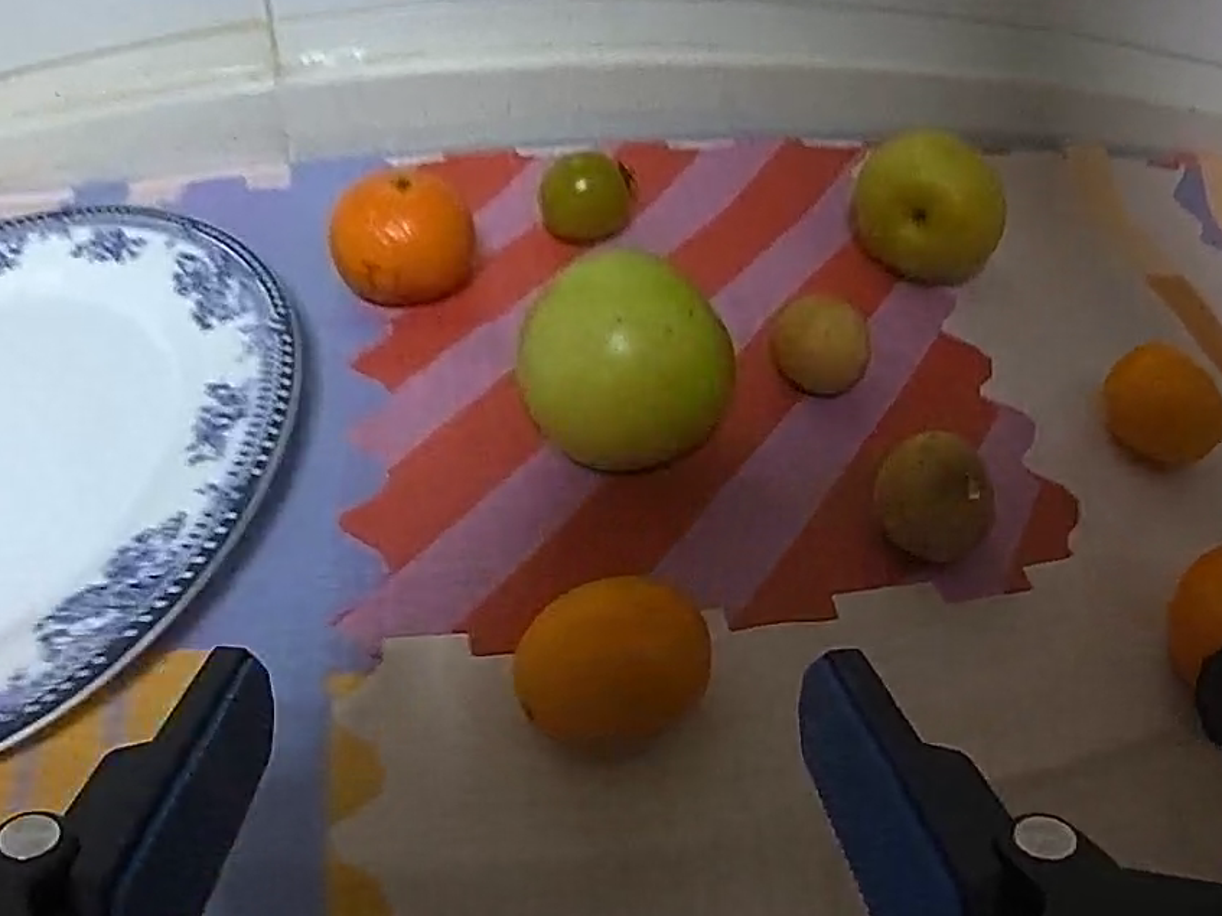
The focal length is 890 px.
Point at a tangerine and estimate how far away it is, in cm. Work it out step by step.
Location: (397, 228)
Edge pixels: (329, 237), (475, 237)
Size in pixels = 475 - 329 = 146 px
True size ≈ 4.2 cm
Depth = focal length · true size / size in pixels = 890 · 4.2 / 146 = 25.6 cm
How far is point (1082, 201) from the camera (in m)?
0.300
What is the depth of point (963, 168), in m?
0.237
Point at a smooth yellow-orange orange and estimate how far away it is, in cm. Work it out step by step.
Location: (613, 658)
Edge pixels: (517, 694), (707, 631)
Size in pixels = √((707 - 517)² + (694 - 631)²) = 200 px
True size ≈ 3.6 cm
Depth = focal length · true size / size in pixels = 890 · 3.6 / 200 = 16.0 cm
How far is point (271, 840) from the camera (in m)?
0.146
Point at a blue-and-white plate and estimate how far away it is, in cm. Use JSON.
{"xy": [5, 456], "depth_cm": 21.4}
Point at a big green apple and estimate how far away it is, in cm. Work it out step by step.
Location: (629, 365)
Edge pixels: (546, 287), (701, 442)
Size in pixels = √((701 - 546)² + (442 - 287)²) = 219 px
True size ≈ 4.8 cm
Depth = focal length · true size / size in pixels = 890 · 4.8 / 219 = 19.5 cm
